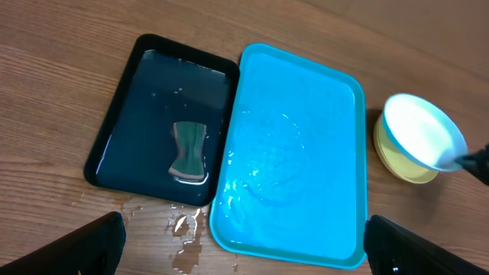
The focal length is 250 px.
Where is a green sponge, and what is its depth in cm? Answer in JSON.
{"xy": [186, 169], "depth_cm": 38.6}
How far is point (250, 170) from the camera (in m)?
0.44
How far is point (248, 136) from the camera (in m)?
0.46
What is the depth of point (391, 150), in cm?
51.9
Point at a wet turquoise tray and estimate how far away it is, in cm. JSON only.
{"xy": [289, 211], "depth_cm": 44.2}
